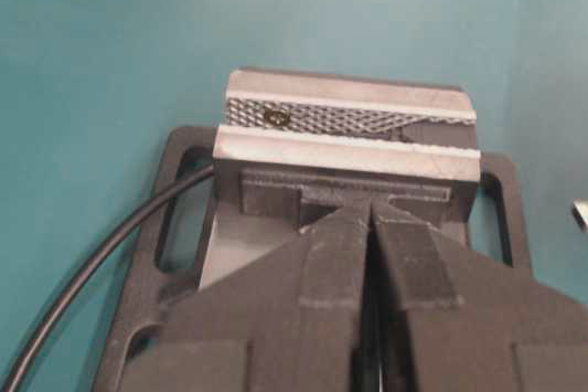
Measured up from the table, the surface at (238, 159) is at 5 cm.
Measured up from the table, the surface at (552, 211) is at 0 cm.
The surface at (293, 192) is 5 cm above the table.
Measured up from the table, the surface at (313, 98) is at 5 cm.
